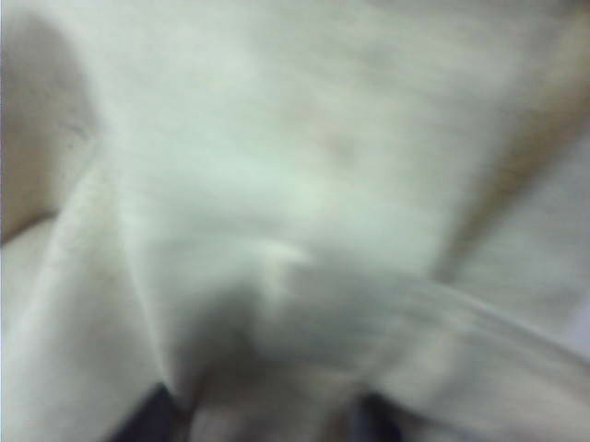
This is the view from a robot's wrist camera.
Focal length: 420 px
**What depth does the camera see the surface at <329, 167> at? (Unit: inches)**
5.9 in

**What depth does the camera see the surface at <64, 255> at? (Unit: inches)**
7.1 in

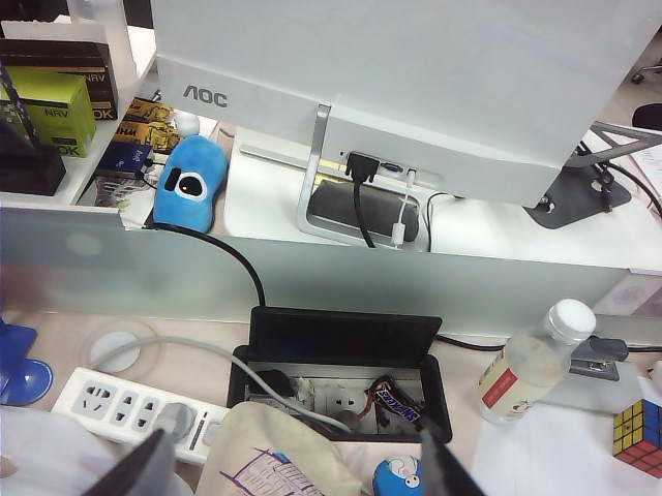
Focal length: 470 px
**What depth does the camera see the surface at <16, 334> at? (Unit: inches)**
21.7 in

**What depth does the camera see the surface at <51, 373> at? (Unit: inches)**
21.0 in

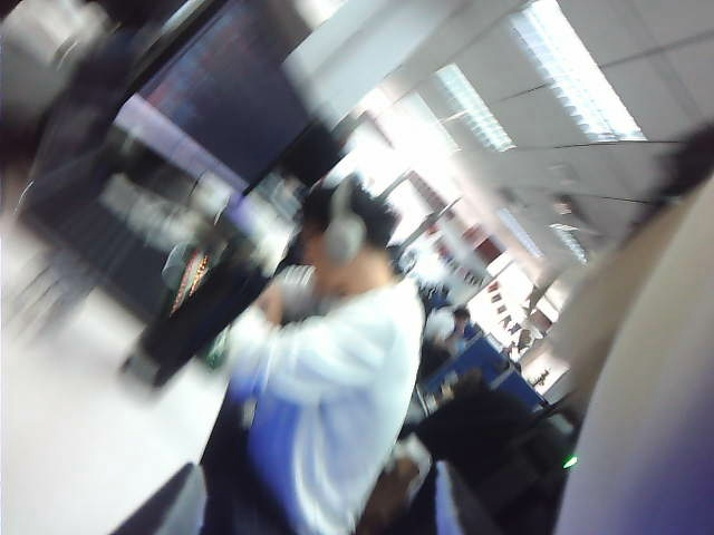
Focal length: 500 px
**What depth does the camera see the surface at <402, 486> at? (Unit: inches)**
47.3 in

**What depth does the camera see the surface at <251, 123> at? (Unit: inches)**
54.9 in

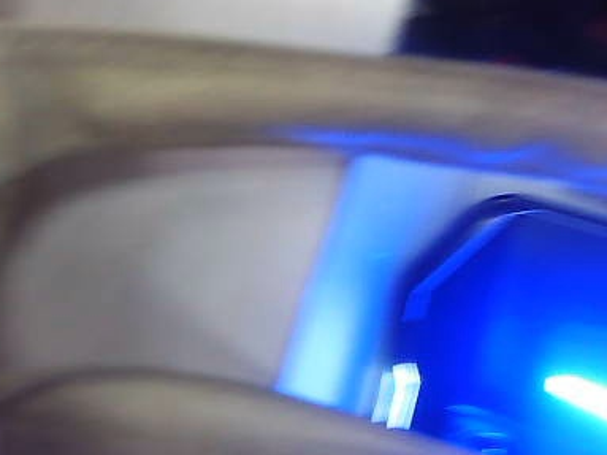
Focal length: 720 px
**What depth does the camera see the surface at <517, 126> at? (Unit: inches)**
5.4 in

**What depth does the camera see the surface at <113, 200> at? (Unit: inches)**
6.3 in

